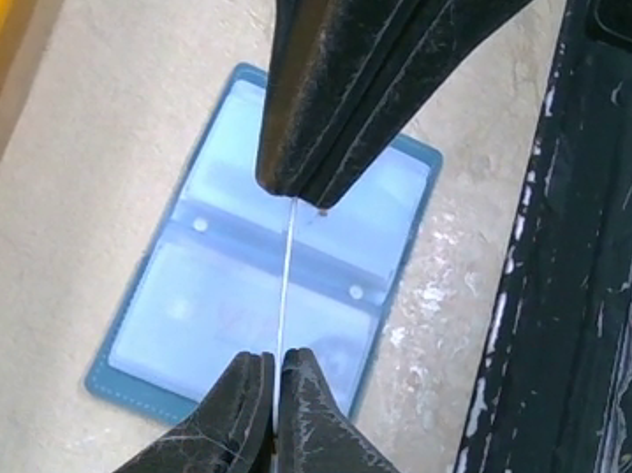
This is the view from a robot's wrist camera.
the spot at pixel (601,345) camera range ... 0.338 metres
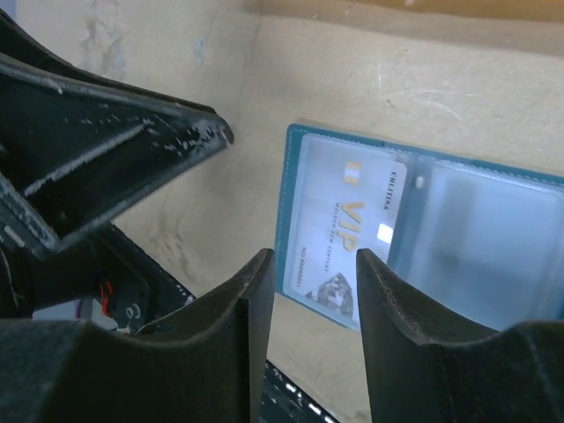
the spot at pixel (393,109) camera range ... 0.179 metres
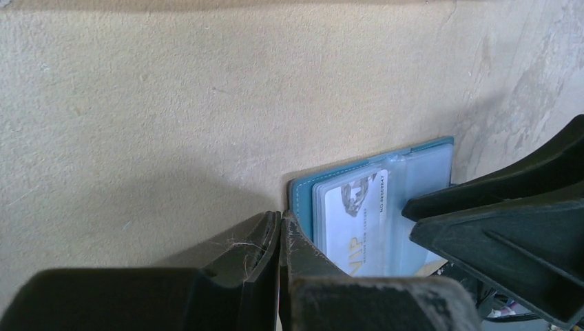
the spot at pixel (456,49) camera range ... 0.217 metres
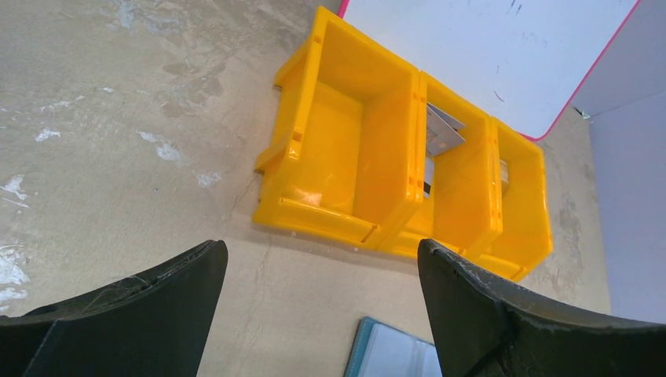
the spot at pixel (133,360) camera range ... 0.079 metres
